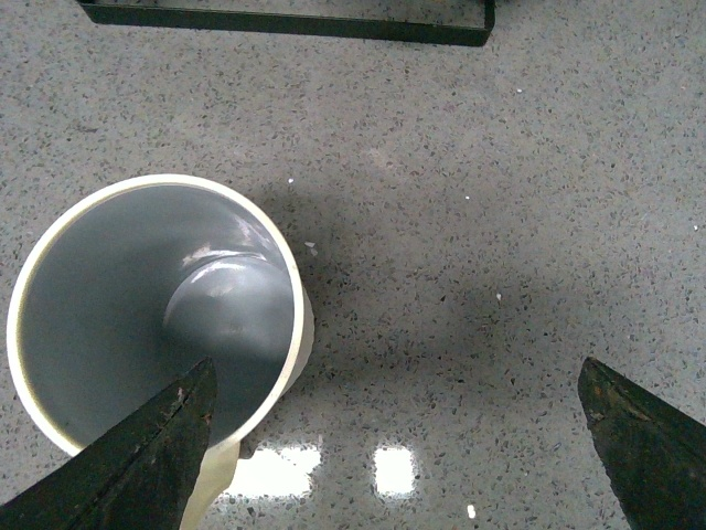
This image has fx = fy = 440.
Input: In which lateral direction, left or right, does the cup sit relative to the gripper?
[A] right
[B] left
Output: B
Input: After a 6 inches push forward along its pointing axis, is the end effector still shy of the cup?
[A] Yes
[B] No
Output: B
